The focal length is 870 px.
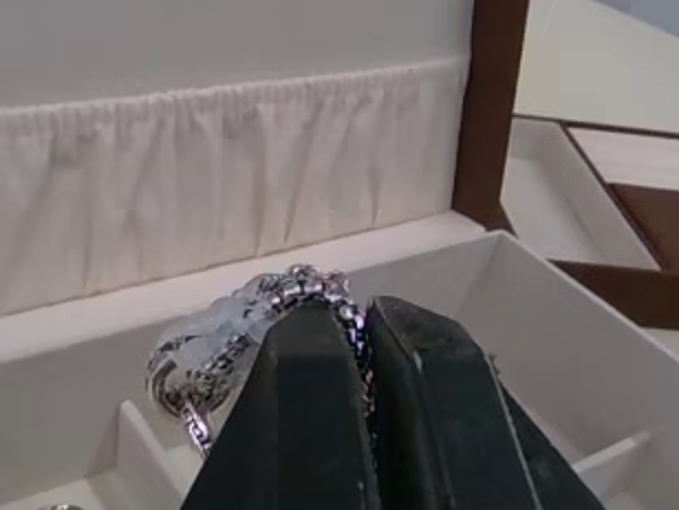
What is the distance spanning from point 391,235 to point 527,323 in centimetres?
5.8

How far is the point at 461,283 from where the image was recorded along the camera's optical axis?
0.328 m

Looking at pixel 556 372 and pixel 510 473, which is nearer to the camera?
pixel 510 473

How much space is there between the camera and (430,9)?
12.17 inches

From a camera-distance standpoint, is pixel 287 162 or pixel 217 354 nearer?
pixel 217 354

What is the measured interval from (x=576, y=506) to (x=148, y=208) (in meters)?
0.215

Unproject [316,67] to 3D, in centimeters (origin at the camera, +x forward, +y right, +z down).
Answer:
(28.8, -0.8, -6.2)

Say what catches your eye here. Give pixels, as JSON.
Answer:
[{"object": "silver chain", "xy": [236, 343]}]

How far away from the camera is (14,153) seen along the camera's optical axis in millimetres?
233

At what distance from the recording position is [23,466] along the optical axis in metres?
0.238

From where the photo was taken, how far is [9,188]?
0.236 meters

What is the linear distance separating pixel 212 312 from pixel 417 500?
48mm

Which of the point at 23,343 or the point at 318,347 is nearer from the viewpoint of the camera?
the point at 318,347

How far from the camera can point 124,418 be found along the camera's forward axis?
0.252 m

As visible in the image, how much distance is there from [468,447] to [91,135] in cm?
20.0

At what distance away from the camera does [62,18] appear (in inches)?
9.06

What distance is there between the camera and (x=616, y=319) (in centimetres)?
28.9

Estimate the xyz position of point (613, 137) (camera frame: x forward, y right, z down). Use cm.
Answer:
(50.8, 15.6, -6.7)
